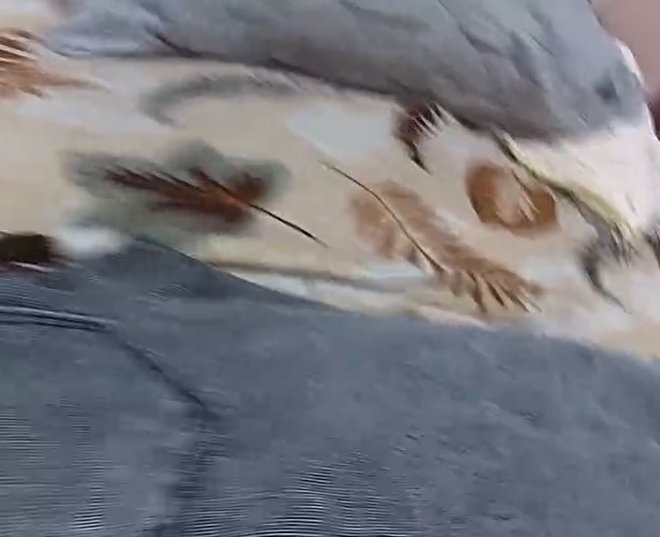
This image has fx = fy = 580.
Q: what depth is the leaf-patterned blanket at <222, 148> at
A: Somewhere near 16.0 in.
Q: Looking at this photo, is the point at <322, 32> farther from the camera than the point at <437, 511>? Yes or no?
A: Yes.
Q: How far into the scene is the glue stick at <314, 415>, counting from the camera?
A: There isn't a glue stick in this view.
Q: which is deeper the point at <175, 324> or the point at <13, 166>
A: My answer is the point at <13, 166>.
